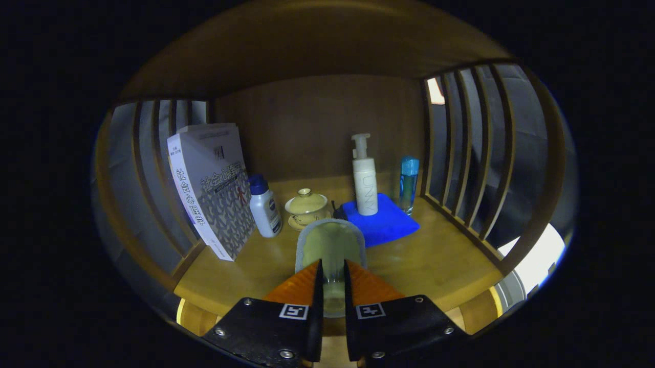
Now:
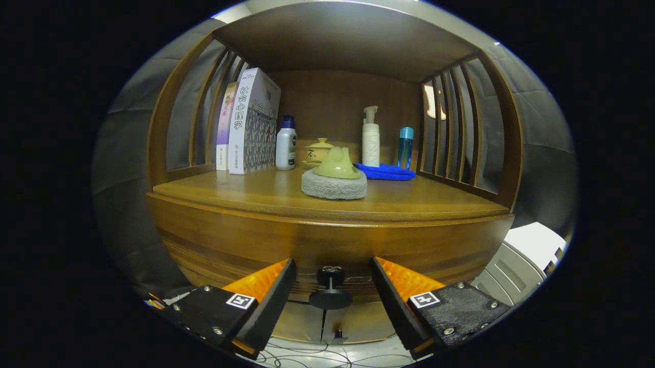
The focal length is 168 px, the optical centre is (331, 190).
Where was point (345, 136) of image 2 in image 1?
[333, 168]
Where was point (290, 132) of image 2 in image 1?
[264, 199]
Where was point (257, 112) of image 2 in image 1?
[214, 190]
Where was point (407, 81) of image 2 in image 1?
[404, 77]
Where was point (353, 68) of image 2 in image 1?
[326, 70]
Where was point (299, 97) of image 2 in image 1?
[263, 126]
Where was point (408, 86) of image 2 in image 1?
[405, 83]
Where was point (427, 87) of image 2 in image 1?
[432, 83]
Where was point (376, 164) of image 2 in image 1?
[374, 210]
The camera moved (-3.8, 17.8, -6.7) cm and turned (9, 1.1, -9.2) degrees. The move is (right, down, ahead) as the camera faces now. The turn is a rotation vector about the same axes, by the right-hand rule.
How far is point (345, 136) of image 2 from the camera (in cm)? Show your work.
Match in image 1: (333, 168)
Lens distortion: too large to triangulate
Depth: about 44.8 cm
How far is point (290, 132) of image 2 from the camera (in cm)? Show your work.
Match in image 1: (264, 199)
Lens distortion: too large to triangulate
Depth: about 32.5 cm
